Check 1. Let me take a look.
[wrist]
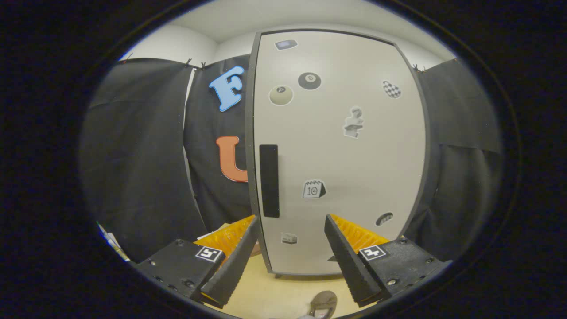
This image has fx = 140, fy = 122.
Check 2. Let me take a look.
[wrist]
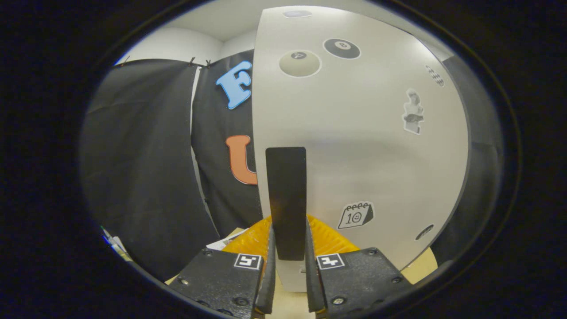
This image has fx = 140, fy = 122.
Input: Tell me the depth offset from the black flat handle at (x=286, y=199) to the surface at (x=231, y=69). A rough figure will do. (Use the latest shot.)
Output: approx. 61 centimeters
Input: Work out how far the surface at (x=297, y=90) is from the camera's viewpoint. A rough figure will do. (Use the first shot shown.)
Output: approx. 24 centimeters
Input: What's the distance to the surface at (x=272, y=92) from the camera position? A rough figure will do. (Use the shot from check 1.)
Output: approx. 25 centimeters
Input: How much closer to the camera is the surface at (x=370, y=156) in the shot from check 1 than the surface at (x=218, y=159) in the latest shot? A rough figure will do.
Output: 56 centimeters
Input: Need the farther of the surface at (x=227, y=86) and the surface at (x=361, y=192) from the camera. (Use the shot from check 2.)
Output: the surface at (x=227, y=86)
